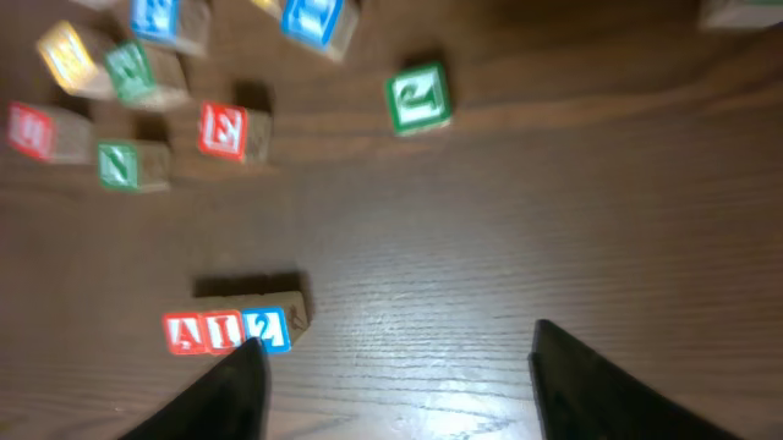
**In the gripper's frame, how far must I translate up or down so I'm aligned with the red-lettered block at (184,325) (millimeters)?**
103 millimeters down.

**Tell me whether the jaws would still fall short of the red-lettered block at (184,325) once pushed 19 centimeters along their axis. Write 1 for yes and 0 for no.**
0

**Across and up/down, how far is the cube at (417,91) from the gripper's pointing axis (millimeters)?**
15 millimeters to the right / 45 millimeters up.

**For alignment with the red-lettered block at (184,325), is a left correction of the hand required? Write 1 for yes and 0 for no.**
1

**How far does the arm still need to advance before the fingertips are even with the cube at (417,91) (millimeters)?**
146 millimeters.

